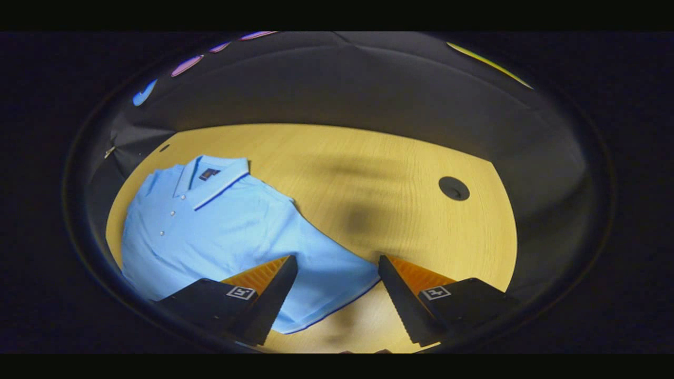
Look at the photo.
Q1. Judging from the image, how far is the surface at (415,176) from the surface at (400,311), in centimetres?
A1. 24.0

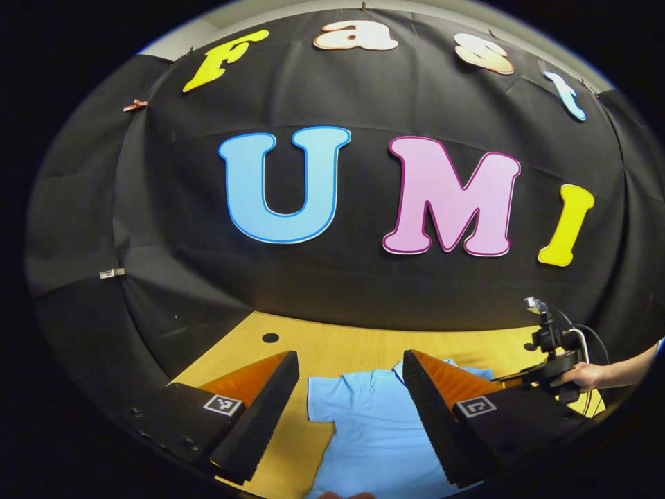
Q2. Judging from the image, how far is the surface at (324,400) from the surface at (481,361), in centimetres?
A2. 43.6

